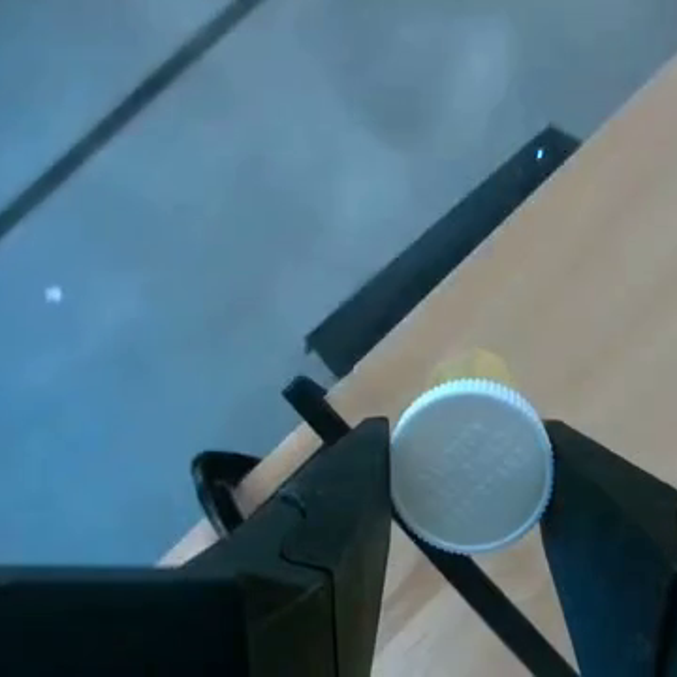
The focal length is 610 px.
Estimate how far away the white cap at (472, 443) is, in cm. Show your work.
Physical size ~ 2.7 cm
Edges: (472, 380), (472, 553)
Size in the image = 553 - 380 = 173 px
Distance = focal length * physical size / size in the image = 610 * 2.7 / 173 = 9.5 cm
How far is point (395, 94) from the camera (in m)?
1.42
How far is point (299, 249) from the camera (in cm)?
137.2
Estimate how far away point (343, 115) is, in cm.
143.4
